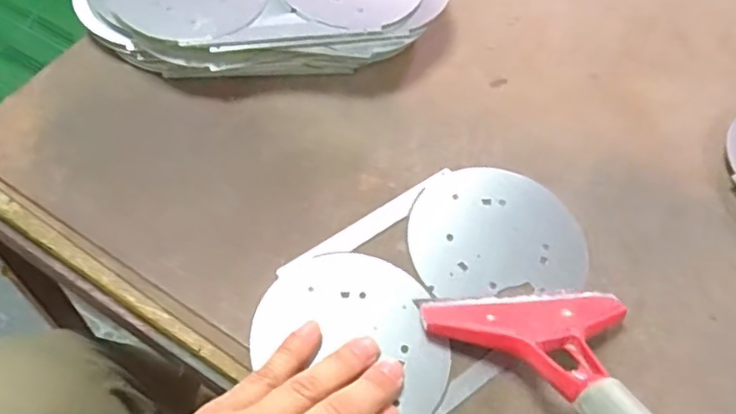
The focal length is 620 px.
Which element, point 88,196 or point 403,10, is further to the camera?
point 403,10

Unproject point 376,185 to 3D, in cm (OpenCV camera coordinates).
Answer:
(0.4, -1.2, 35.2)

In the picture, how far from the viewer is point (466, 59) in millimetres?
408

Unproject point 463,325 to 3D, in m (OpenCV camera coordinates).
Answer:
(0.044, 0.056, 0.296)

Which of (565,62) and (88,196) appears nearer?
(88,196)

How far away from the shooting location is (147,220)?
32.4 centimetres

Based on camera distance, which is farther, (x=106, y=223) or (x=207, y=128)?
(x=207, y=128)

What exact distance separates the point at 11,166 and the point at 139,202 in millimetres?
75

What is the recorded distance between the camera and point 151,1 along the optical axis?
354 millimetres

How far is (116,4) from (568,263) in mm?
296

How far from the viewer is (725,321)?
1.111ft

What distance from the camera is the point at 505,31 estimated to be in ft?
1.405

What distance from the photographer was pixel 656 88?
41.8 cm

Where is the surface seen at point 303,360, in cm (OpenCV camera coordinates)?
(-3.0, 7.1, 28.4)

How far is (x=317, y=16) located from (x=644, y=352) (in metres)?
0.254

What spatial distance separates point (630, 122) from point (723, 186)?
62 millimetres

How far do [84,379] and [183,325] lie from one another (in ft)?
0.288

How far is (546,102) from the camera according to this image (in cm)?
40.1

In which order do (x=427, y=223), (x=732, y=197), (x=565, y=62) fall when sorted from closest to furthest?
(x=427, y=223)
(x=732, y=197)
(x=565, y=62)

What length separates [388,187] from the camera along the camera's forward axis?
35.2cm

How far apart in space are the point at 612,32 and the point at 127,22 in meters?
0.318

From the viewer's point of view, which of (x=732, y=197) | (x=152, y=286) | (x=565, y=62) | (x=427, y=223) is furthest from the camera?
(x=565, y=62)

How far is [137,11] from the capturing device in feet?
1.147
